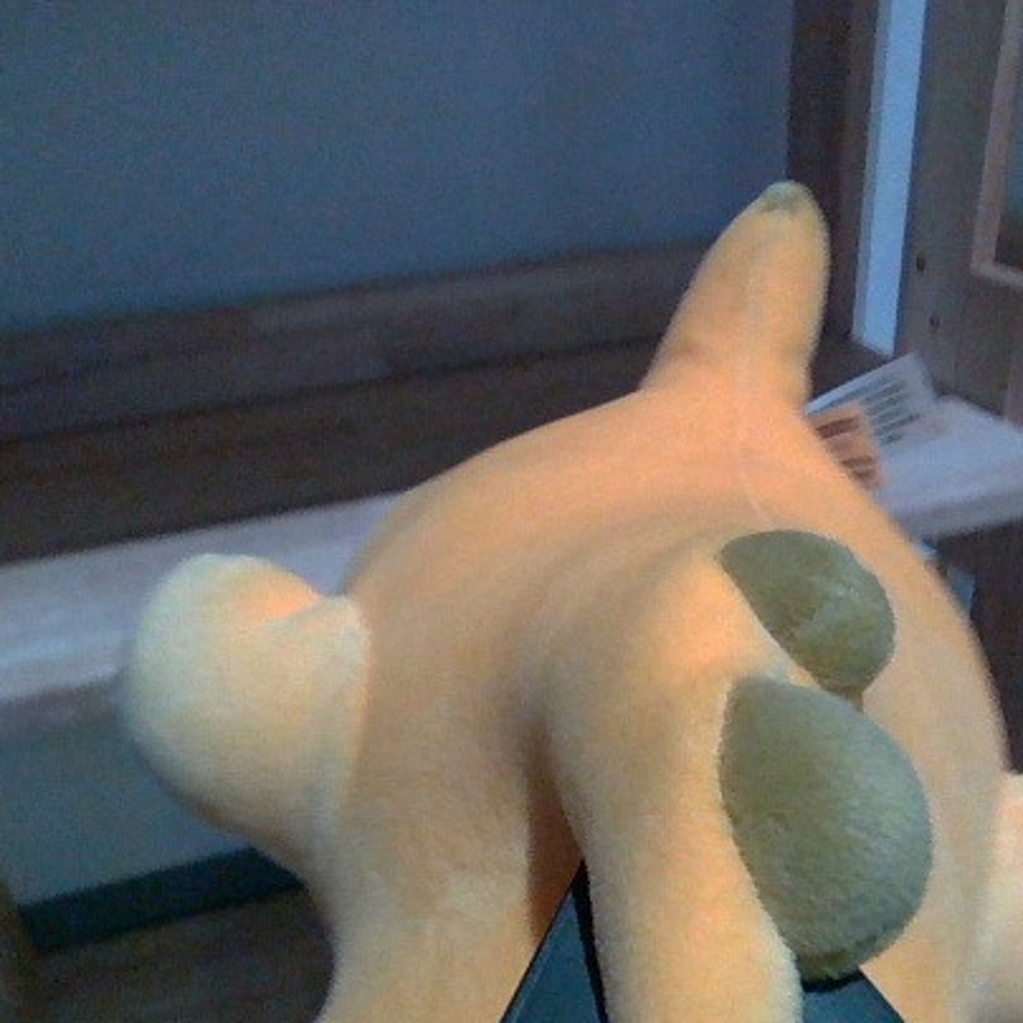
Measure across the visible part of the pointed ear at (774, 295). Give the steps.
Real span ≈ 2.8 cm
Endpoints: (693, 281), (820, 304)
Span in pixels = √((820 − 693)² + (304 − 281)²) = 129 px
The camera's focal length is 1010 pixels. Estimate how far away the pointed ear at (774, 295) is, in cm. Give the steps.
Depth = focal length × real span / span in pixels = 1010 × 2.8 / 129 = 21.9 cm
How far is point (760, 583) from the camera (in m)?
0.087
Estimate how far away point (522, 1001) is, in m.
0.070
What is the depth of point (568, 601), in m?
0.114
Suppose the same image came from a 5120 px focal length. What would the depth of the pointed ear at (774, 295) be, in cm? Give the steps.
Depth = focal length × real span / span in pixels = 5120 × 2.8 / 129 = 111.1 cm
